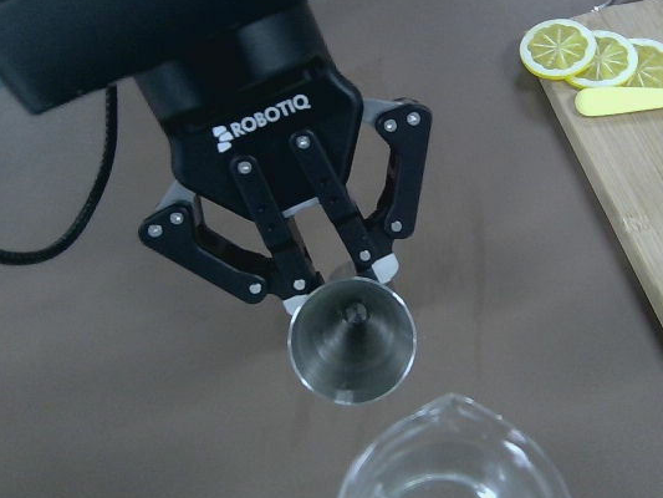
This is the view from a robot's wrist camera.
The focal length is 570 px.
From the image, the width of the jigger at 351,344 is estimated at 1.9 inches.
